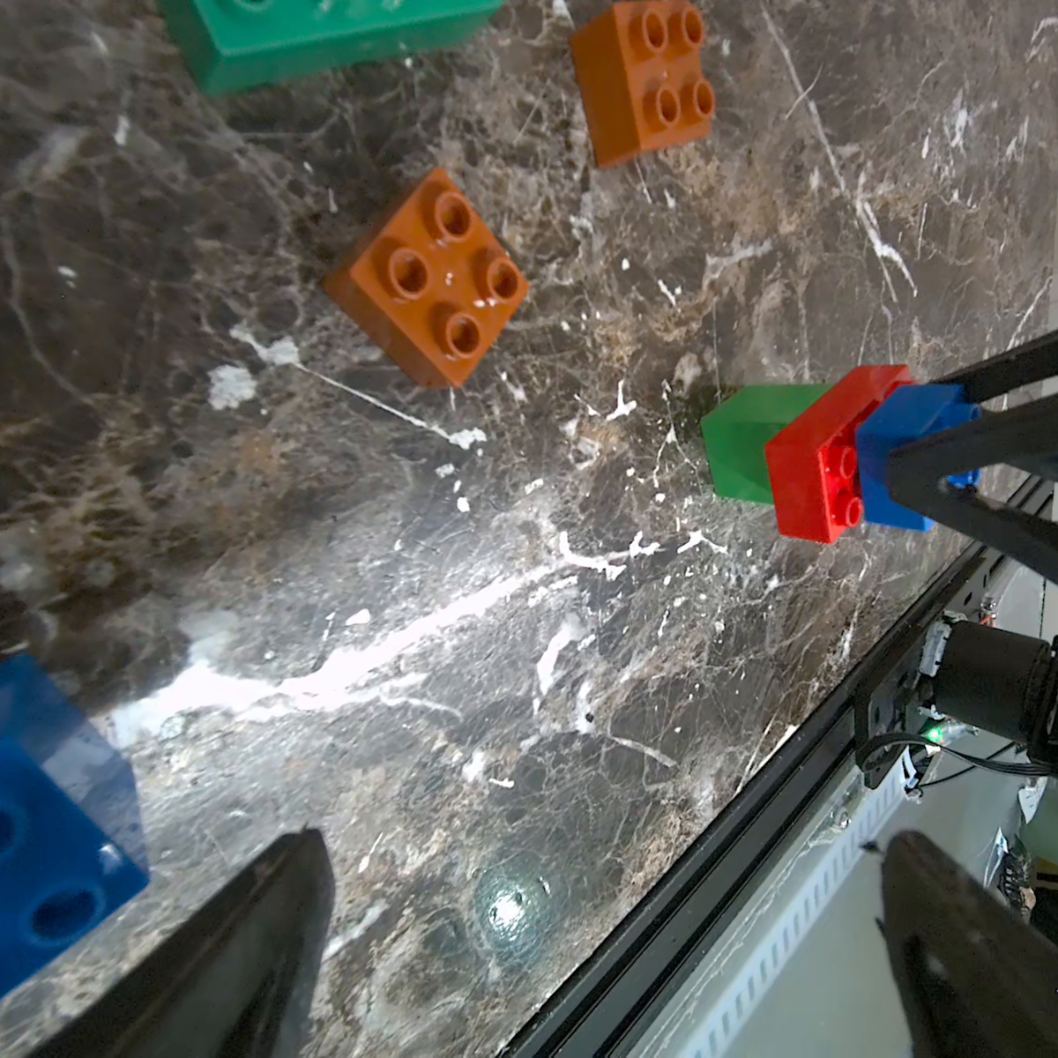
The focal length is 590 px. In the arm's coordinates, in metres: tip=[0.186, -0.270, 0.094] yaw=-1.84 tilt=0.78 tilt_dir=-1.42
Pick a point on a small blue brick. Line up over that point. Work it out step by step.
Small blue brick: at (920, 409)
Where the gripper would land: (385, 686)
Offset right in the picture ≈ 0.136 m
Offset up in the picture ≈ 0.068 m
Picture right, in the arm's axes = (cos(yaw), sin(yaw)) = (cos(-1.84), sin(-1.84)) = (-0.266, -0.964)
Picture up, in the arm's axes = (-sin(yaw), cos(yaw)) = (0.964, -0.266)
Move = offset right · picture right + offset up · picture up = 0.136 · (-0.266, -0.964) + 0.068 · (0.964, -0.266) = (0.029, -0.149) m
New position = tip + move = (0.186, -0.270) + (0.029, -0.149) = (0.215, -0.419) m
Distance to move = √(0.029² + (-0.149)²) = 0.152 m
Lined up to begin with (within 0.02 m)? 0.152 ≥ 0.02, so no
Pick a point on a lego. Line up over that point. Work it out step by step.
Lego: at (433, 288)
Where the gripper would land: (385, 686)
Offset right in the picture ≈ 0.008 m
Offset up in the picture ≈ 0.092 m
Picture right, in the arm's axes = (cos(yaw), sin(yaw)) = (cos(-1.84), sin(-1.84)) = (-0.266, -0.964)
Picture up, in the arm's axes = (-sin(yaw), cos(yaw)) = (0.964, -0.266)
Move = offset right · picture right + offset up · picture up = 0.008 · (-0.266, -0.964) + 0.092 · (0.964, -0.266) = (0.087, -0.032) m
New position = tip + move = (0.186, -0.270) + (0.087, -0.032) = (0.273, -0.302) m
Distance to move = √(0.087² + (-0.032)²) = 0.093 m
Lined up to begin with (within 0.02 m)? 0.093 ≥ 0.02, so no
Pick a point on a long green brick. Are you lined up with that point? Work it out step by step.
Long green brick: at (762, 409)
Where the gripper would land: (385, 686)
Offset right in the picture ≈ 0.133 m
Offset up in the picture ≈ 0.068 m
Picture right, in the arm's axes = (cos(yaw), sin(yaw)) = (cos(-1.84), sin(-1.84)) = (-0.266, -0.964)
Picture up, in the arm's axes = (-sin(yaw), cos(yaw)) = (0.964, -0.266)
Move = offset right · picture right + offset up · picture up = 0.133 · (-0.266, -0.964) + 0.068 · (0.964, -0.266) = (0.030, -0.146) m
New position = tip + move = (0.186, -0.270) + (0.030, -0.146) = (0.216, -0.416) m
Distance to move = √(0.030² + (-0.146)²) = 0.149 m
Lined up (within 0.02 m)? 0.149 ≥ 0.02, so no
